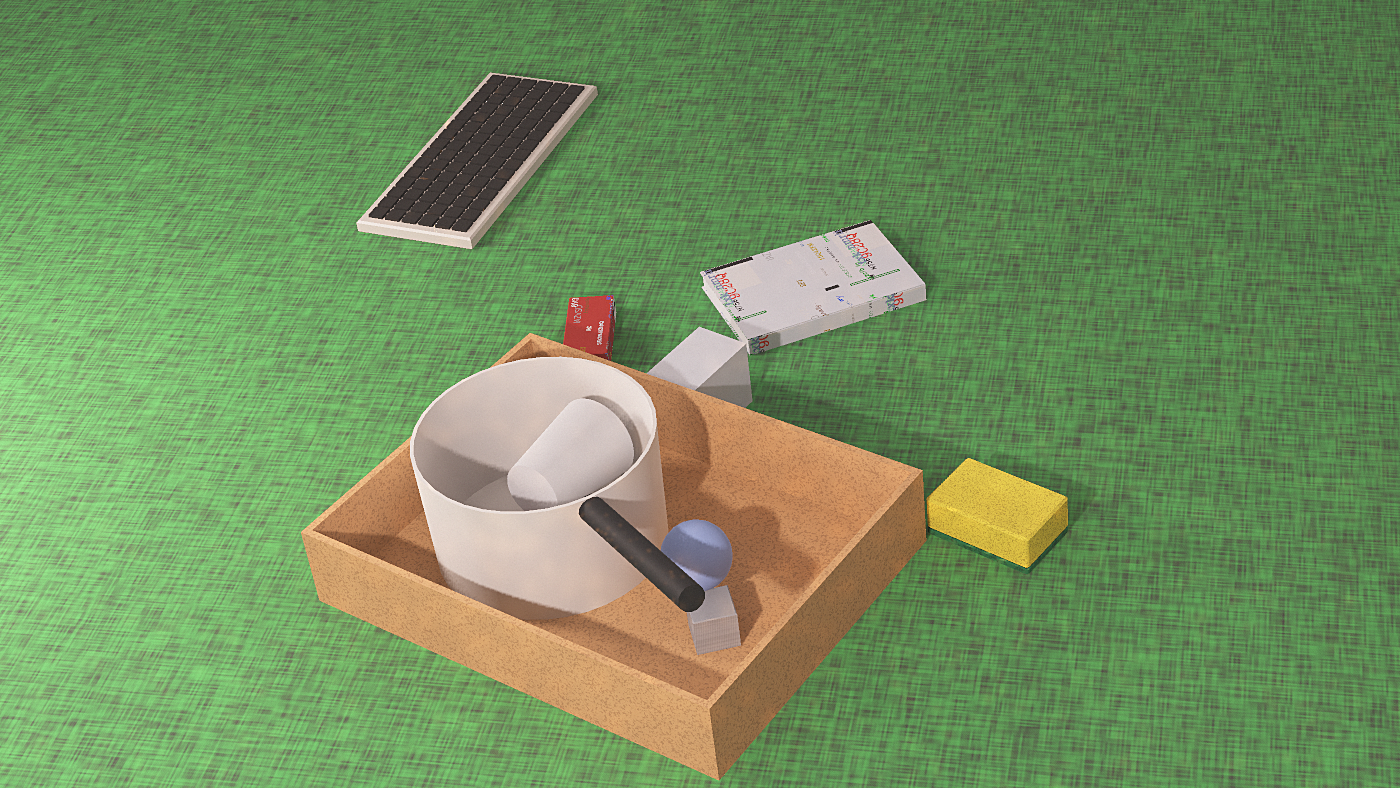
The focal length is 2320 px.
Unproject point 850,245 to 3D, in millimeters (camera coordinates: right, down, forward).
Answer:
(143, -141, 2200)

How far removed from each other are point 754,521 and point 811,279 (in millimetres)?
325

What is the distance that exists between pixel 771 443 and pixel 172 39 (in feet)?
3.693

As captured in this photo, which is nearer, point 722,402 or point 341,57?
point 722,402

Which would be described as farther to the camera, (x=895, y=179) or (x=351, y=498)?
(x=895, y=179)

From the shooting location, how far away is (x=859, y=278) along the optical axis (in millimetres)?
2157

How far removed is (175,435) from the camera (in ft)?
6.894

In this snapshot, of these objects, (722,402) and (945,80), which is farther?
(945,80)

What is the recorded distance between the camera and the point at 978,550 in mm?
1866

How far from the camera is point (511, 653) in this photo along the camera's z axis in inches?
69.89

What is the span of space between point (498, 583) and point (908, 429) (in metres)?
0.397

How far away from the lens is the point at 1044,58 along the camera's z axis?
247.2cm

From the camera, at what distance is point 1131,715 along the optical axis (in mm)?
1715

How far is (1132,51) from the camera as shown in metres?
2.465

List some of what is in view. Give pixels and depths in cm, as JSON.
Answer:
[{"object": "sponge", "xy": [997, 515], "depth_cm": 184.8}, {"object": "book", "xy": [812, 287], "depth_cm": 215.3}]

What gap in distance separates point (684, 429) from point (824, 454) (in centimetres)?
14.7

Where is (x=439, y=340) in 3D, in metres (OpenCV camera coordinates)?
(-0.245, -0.050, 2.176)

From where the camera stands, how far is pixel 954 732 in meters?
1.720
